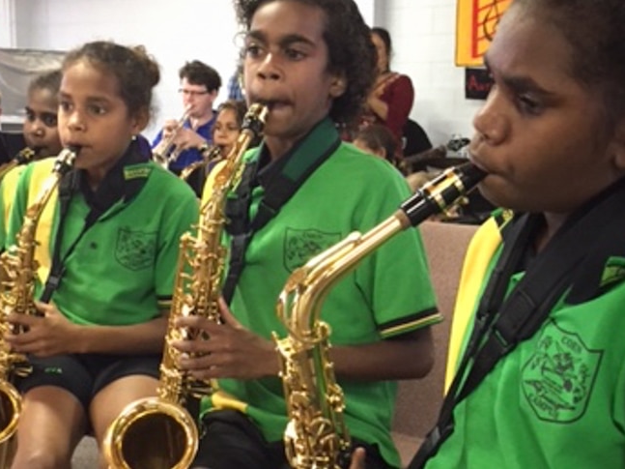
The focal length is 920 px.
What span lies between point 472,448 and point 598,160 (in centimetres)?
42

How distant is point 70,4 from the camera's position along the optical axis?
28.7 feet

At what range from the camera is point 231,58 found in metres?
7.71

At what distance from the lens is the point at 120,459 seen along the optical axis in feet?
5.90

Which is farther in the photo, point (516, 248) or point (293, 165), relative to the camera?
point (293, 165)

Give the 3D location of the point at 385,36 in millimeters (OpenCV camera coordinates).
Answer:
(395, -1064, 4918)

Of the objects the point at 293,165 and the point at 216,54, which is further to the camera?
the point at 216,54

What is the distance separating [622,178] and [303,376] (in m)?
0.66

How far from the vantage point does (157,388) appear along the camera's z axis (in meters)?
2.10

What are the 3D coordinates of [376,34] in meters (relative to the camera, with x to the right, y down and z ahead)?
(0.30, -0.95, 4.35)

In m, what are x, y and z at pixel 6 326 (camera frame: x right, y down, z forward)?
(-0.75, 0.23, 2.27)

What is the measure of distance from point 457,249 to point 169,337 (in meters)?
0.80

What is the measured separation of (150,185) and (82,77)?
0.32m

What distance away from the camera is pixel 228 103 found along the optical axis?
15.9ft

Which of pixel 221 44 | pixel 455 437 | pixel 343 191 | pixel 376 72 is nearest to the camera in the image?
pixel 455 437

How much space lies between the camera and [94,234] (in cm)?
230

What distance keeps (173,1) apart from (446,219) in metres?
5.52

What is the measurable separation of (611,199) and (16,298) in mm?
1624

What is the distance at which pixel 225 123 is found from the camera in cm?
475

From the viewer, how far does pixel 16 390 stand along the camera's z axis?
223 centimetres

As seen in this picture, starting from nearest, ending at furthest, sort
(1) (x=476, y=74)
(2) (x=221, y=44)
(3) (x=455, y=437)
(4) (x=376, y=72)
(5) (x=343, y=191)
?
(3) (x=455, y=437) < (5) (x=343, y=191) < (4) (x=376, y=72) < (1) (x=476, y=74) < (2) (x=221, y=44)

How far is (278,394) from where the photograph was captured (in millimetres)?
1849

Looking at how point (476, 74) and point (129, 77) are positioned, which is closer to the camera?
point (129, 77)
